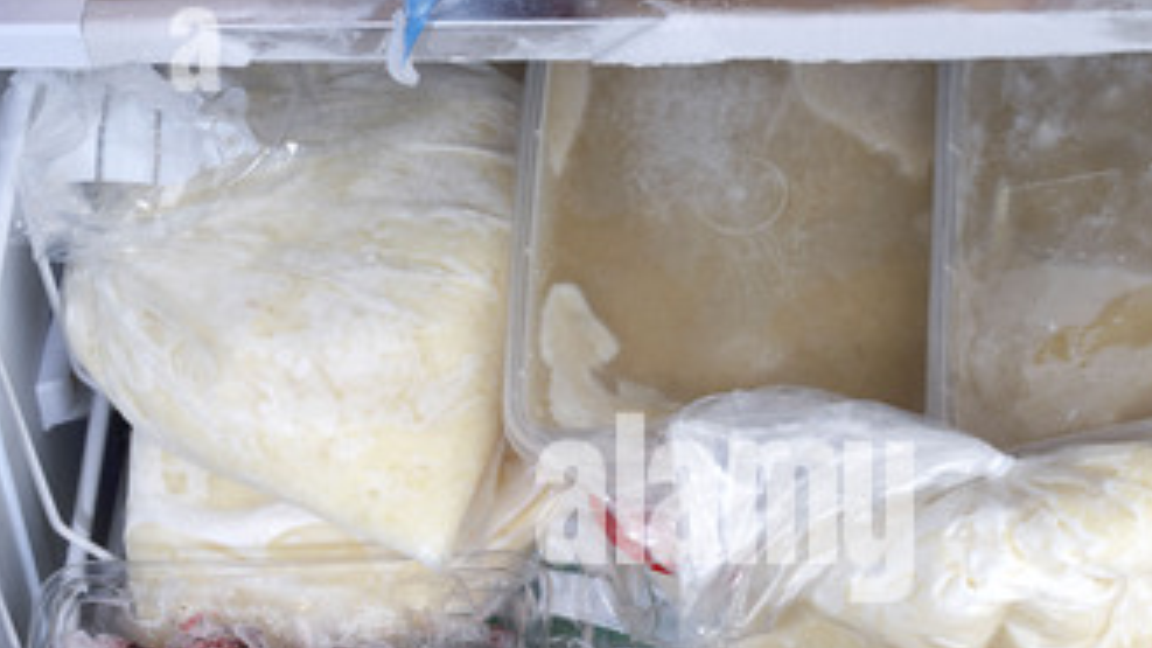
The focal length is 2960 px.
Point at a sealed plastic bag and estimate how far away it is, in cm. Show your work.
Location: (292, 278)
Endpoints: (22, 78), (498, 446)
Span in the image = √((498 − 22)² + (446 − 78)²) = 602 px
True span ≈ 15.4 cm
Distance from the camera = focal length × true span / span in the image = 2960 × 15.4 / 602 = 75.7 cm
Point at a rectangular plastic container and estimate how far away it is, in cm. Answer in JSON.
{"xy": [257, 614], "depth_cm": 78.7}
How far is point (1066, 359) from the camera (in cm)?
74.2
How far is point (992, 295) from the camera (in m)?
0.75
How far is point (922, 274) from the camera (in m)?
0.77
